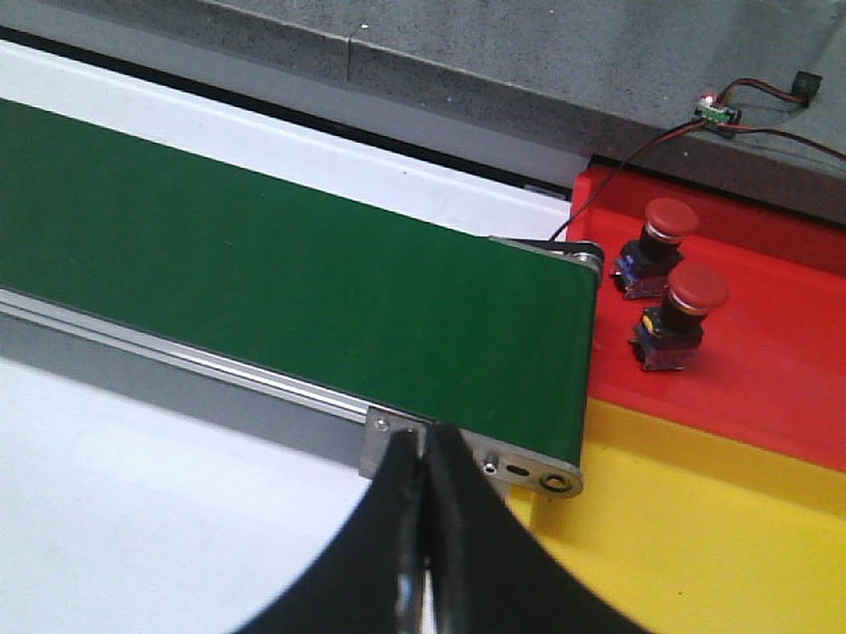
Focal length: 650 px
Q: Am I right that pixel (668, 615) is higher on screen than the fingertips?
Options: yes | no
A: no
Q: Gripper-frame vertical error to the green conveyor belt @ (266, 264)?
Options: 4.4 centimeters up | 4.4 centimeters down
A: 4.4 centimeters down
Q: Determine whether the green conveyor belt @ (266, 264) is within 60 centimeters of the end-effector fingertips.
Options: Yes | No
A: Yes
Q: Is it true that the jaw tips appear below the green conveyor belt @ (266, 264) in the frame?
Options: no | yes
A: yes
